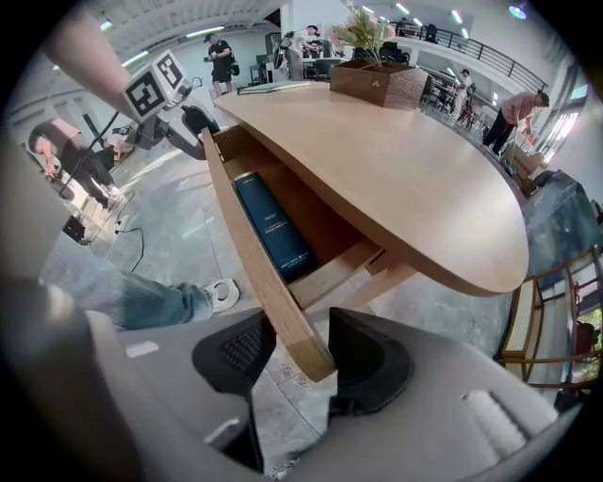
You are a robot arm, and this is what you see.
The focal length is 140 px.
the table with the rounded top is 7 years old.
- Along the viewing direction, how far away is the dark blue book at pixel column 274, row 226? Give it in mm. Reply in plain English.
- It's roughly 138 millimeters from the lens.
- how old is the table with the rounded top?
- it's 7 years old.
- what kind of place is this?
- a large indoor workspace
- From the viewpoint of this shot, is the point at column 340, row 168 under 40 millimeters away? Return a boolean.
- false
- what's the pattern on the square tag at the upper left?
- it has a black and white blocky pattern, like a fiducial marker.
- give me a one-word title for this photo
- drawer
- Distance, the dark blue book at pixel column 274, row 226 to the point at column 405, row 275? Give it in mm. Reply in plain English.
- It's about 165 millimeters.
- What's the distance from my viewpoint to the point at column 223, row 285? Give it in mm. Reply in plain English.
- 456 millimeters.
